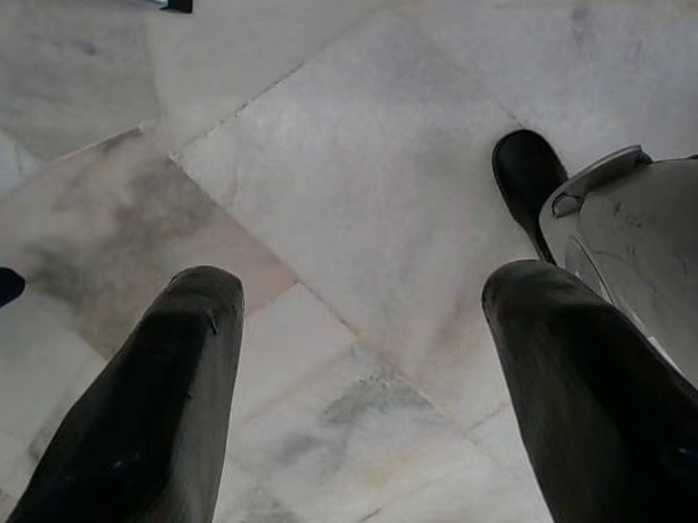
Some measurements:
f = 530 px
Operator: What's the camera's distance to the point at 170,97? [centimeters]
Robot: approximately 63.1 centimeters
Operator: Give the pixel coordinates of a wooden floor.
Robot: wooden floor not found
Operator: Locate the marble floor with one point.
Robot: 351,176
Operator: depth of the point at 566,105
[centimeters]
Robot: approximately 58.1 centimeters
